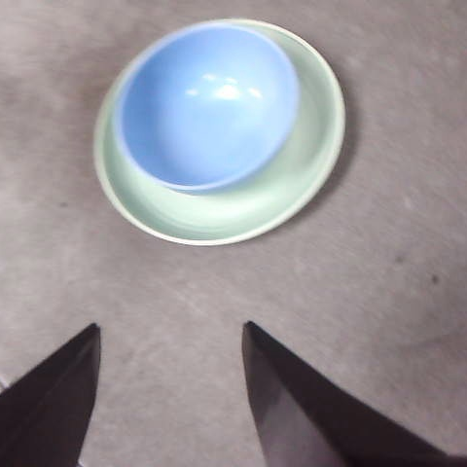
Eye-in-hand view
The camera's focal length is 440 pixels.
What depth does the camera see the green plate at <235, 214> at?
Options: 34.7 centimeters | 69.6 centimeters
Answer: 34.7 centimeters
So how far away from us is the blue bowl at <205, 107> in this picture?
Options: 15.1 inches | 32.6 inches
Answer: 15.1 inches
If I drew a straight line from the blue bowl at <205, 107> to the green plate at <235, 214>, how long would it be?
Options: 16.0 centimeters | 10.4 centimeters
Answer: 10.4 centimeters
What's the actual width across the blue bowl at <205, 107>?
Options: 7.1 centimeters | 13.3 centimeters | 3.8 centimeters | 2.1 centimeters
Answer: 13.3 centimeters
